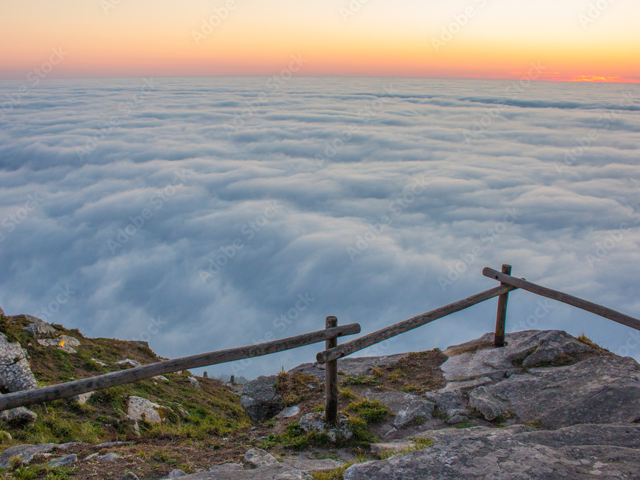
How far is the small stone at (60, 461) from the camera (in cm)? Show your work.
Opposite edges: (47, 465), (77, 457)
Real span ≈ 34.3 cm
Apparent span = sqrt((77 - 47)^2 + (465 - 457)^2) = 31 px
Focal length ≈ 400 px
Distance = focal length * real span / apparent span = 400 * 34.3 / 31 = 442.6 cm
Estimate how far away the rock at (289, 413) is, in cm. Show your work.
Opposite edges: (276, 415), (300, 410)
Real span ≈ 37.7 cm
Apparent span = sqrt((300 - 276)^2 + (415 - 410)^2) = 25 px
Distance = focal length * real span / apparent span = 400 * 37.7 / 25 = 603.2 cm
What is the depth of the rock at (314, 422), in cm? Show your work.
Opposite edges: (299, 424), (327, 424)
Real span ≈ 36.7 cm
Apparent span = 327 - 299 = 28 px
Distance = focal length * real span / apparent span = 400 * 36.7 / 28 = 524.3 cm
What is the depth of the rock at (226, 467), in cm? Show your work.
Opposite edges: (209, 467), (242, 466)
Real span ≈ 35.3 cm
Apparent span = sqrt((242 - 209)^2 + (467 - 466)^2) = 33 px
Distance = focal length * real span / apparent span = 400 * 35.3 / 33 = 427.9 cm
